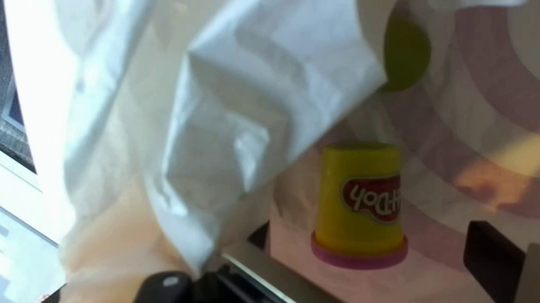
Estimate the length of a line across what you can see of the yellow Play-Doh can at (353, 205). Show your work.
Real size ≈ 3.9 cm
Opposite edges: (319, 205), (400, 205)
Apparent size = 400 - 319 = 81 px
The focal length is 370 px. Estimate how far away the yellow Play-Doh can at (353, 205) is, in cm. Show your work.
Depth = focal length × real size / apparent size = 370 × 3.9 / 81 = 17.8 cm
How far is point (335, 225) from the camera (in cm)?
17.6
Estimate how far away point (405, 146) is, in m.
0.20
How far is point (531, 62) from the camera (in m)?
0.17
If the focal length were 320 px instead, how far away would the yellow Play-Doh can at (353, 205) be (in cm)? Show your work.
Depth = focal length × real size / apparent size = 320 × 3.9 / 81 = 15.4 cm
